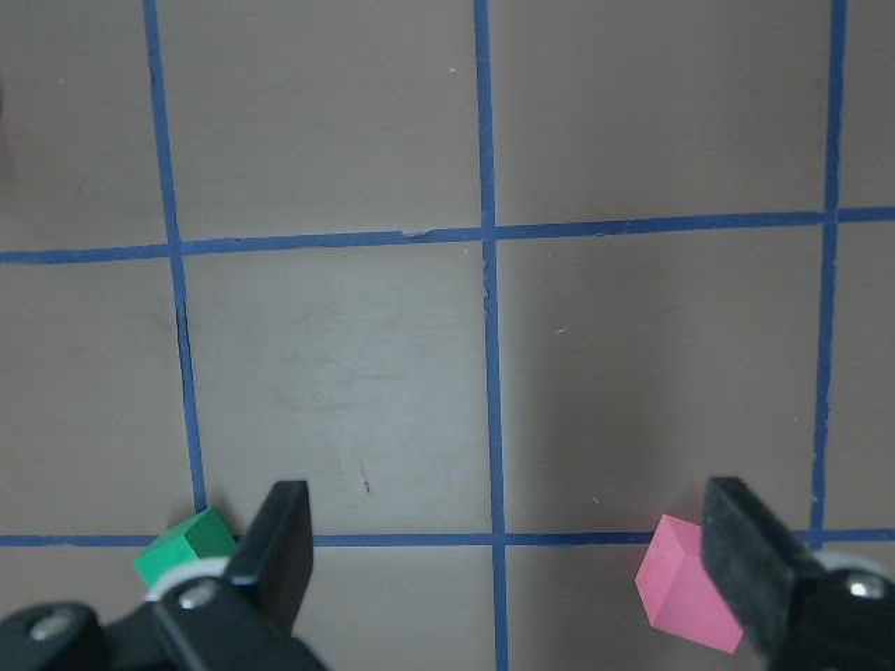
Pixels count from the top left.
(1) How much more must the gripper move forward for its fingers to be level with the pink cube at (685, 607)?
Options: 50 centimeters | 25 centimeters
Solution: 25 centimeters
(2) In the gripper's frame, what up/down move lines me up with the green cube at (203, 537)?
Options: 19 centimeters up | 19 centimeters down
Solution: 19 centimeters down
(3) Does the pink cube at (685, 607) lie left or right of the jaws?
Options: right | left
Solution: right
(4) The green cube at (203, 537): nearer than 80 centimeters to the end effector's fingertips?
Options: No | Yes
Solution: Yes
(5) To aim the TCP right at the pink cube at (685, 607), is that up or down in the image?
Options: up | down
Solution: down
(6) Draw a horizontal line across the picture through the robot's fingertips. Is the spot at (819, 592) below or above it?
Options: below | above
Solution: below
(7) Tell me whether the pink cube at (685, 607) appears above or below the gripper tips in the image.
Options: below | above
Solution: below
